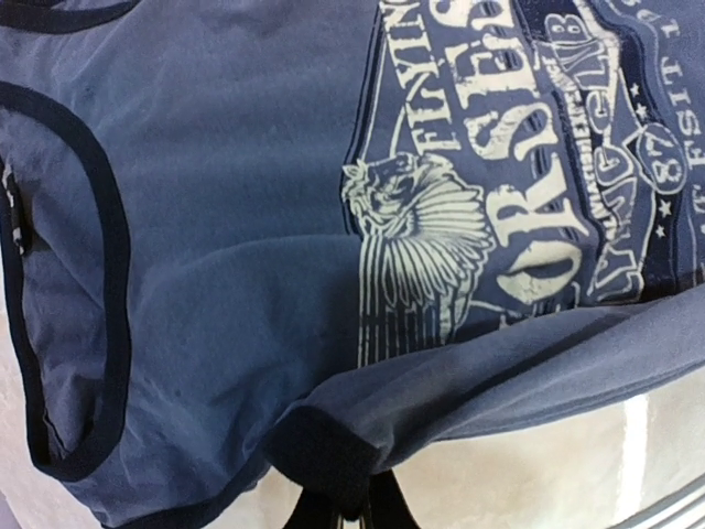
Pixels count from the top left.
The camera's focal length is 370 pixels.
The depth of the spot at <73, 115> is 15.3 cm.
From the viewpoint of this photo, the spot at <538, 56> is 13.8 cm away.
From the look of it, the spot at <93, 327> is 15.0 cm from the camera.
A string stretched from the spot at <351, 289> to the spot at <673, 258> would measure 15.6 cm.
